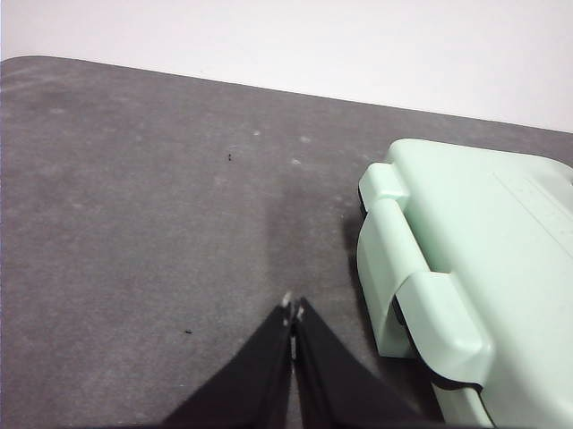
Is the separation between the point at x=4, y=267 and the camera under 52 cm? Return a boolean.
True
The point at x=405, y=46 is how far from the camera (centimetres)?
I'd estimate 65.1 cm.
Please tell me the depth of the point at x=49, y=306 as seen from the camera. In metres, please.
Its depth is about 0.248 m.
